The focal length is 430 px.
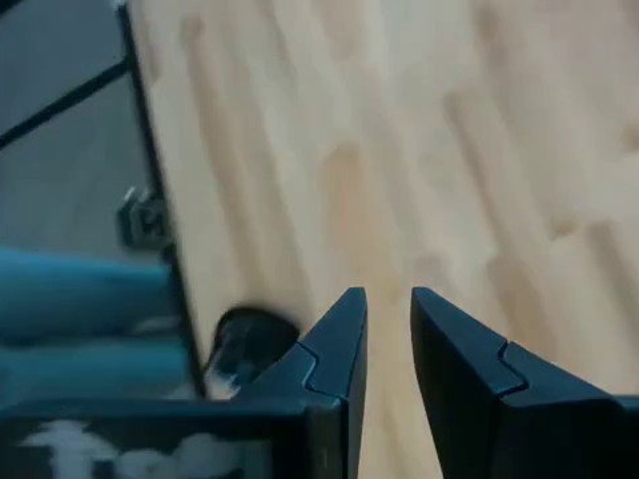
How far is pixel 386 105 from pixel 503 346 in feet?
1.20

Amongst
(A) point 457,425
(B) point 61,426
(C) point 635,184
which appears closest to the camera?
(B) point 61,426

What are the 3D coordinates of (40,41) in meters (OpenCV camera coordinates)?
(-1.245, -0.888, 2.032)

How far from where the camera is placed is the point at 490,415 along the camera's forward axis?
0.203ft

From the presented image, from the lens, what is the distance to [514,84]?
14.14 inches

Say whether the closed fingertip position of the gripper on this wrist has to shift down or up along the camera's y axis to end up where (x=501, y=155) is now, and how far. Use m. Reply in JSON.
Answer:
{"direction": "up", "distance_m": 0.090}

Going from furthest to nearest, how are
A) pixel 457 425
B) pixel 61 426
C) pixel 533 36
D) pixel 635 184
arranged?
pixel 533 36 → pixel 635 184 → pixel 457 425 → pixel 61 426

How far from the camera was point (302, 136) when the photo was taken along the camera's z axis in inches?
17.40

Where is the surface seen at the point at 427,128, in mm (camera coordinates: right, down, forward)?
(99, -102, 388)

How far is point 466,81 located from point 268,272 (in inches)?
10.26

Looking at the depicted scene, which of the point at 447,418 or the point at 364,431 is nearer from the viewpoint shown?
the point at 447,418

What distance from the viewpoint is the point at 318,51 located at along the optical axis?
445mm

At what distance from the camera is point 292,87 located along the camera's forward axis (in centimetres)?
45.4

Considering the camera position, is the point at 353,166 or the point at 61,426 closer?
the point at 61,426

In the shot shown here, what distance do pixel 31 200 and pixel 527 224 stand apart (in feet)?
6.96

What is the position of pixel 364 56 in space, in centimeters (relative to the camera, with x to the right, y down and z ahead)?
(4.4, -18.0, 42.2)

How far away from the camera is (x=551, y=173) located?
340 mm

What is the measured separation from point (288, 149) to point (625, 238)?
1.025 feet

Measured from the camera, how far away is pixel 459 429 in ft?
0.24

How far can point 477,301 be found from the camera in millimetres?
355

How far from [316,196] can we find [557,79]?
0.777 ft

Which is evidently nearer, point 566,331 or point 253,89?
point 566,331

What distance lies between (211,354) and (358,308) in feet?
1.21

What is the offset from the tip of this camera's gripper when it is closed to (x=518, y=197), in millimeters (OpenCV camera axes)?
(147, -53, 241)

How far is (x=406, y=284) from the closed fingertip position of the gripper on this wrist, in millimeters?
281

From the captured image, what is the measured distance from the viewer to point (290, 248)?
434 mm

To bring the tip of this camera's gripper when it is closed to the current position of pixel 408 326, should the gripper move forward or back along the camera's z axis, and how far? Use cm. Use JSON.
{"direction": "forward", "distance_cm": 26.9}
